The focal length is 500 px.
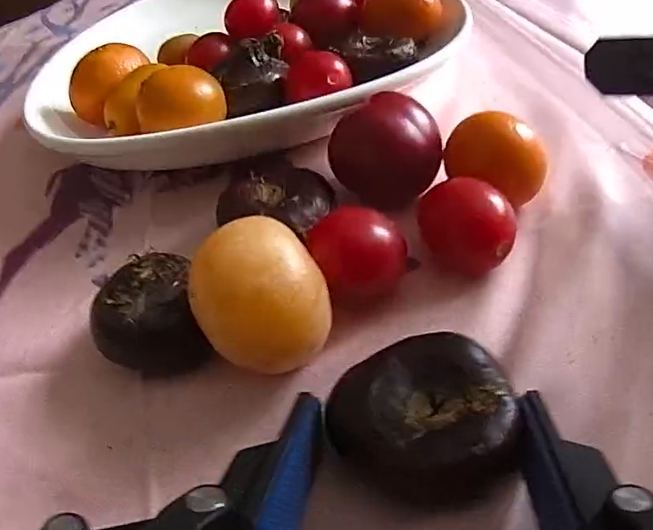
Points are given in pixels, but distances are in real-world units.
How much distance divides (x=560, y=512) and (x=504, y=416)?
30mm

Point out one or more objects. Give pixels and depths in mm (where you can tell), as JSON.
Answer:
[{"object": "pale yellow fruit", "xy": [260, 296], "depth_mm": 116}, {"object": "single dark chestnut", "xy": [425, 411], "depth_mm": 104}, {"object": "white oval bowl", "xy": [47, 117]}, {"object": "pink deer-print cloth", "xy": [626, 254], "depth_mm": 148}, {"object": "dark red plum", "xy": [386, 149], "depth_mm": 161}]

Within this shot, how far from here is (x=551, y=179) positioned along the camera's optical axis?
0.180 meters

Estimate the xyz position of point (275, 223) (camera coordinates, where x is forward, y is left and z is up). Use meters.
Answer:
(0.125, 0.013, 0.010)

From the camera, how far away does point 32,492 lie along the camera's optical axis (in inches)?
4.72

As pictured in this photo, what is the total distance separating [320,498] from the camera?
0.365 ft

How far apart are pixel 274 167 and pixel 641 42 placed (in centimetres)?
15.0

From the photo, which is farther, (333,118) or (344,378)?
(333,118)

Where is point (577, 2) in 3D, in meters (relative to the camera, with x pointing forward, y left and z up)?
(0.322, -0.192, 0.217)

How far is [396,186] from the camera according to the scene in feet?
0.540

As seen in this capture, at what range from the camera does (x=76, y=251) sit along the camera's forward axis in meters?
0.191

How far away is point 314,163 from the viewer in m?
0.206

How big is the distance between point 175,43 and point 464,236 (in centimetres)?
20.5

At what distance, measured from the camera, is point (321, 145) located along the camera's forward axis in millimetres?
213

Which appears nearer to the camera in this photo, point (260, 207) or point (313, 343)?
point (313, 343)

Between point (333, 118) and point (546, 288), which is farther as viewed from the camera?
point (333, 118)

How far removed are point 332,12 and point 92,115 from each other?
136 mm

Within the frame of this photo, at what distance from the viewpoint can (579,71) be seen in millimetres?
242
